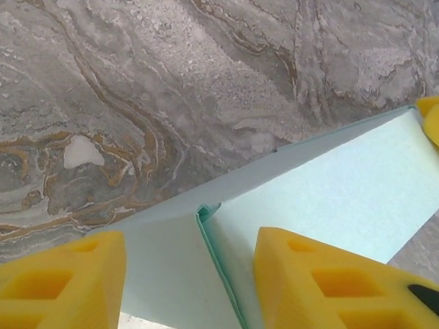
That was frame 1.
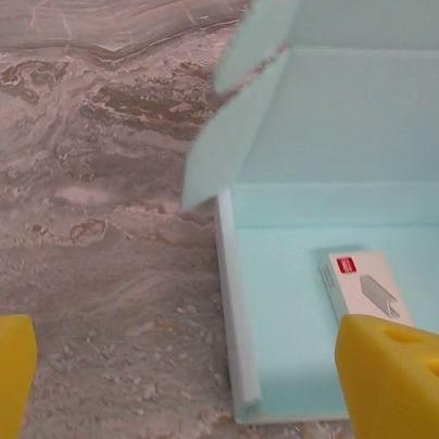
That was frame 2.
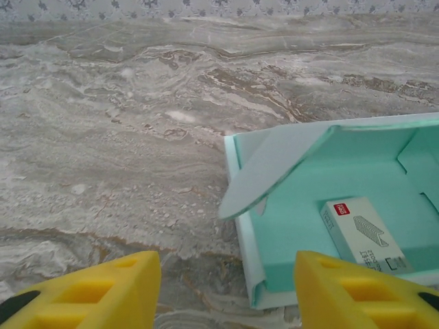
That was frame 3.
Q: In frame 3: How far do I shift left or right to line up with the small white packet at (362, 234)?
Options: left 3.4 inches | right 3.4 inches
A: right 3.4 inches
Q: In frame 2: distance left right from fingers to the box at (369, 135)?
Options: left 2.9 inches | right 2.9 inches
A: right 2.9 inches
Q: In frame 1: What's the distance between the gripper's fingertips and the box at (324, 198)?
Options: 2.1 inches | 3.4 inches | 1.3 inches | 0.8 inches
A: 2.1 inches
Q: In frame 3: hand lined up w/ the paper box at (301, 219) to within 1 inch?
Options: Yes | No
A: No
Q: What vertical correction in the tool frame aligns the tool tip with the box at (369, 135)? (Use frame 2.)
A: up 0.5 inches
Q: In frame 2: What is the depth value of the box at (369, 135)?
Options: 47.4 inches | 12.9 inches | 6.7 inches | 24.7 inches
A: 6.7 inches
